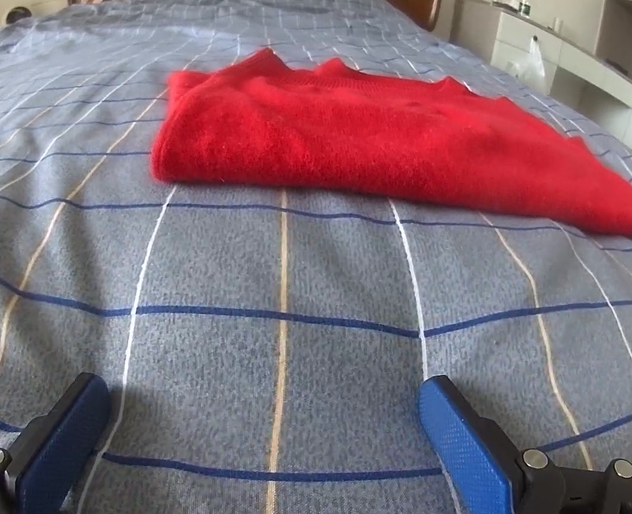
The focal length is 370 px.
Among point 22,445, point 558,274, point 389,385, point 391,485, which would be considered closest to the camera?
point 22,445

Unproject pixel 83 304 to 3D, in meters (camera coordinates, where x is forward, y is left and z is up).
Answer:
(0.096, 0.070, -0.014)

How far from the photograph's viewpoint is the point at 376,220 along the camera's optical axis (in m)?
0.155

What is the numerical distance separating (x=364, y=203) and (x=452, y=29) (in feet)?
6.874

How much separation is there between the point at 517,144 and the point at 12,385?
0.283 m

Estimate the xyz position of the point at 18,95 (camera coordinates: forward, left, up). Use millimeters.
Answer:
(264, 299, 177)

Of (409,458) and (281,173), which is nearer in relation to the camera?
(409,458)

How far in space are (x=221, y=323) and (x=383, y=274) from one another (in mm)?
59

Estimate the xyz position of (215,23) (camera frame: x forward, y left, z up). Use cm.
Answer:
(81.2, 23.9, 62.2)

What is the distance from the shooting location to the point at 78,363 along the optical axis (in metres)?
0.082

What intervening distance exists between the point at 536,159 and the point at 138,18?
112.4cm

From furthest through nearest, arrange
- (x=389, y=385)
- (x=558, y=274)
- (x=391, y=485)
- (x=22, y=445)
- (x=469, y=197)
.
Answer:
(x=469, y=197) → (x=558, y=274) → (x=389, y=385) → (x=391, y=485) → (x=22, y=445)

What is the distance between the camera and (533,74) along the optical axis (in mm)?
1372

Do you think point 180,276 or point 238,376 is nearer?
point 238,376

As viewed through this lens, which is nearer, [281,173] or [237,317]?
[237,317]

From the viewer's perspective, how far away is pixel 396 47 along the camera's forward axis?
670 millimetres

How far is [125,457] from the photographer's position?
0.068 metres

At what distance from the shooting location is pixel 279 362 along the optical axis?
9.6 cm

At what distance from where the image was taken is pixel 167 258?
11.9cm

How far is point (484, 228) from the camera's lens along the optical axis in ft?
0.528

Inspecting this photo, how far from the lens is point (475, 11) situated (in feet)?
4.753

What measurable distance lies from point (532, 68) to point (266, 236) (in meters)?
1.835

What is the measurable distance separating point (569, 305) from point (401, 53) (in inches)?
25.18
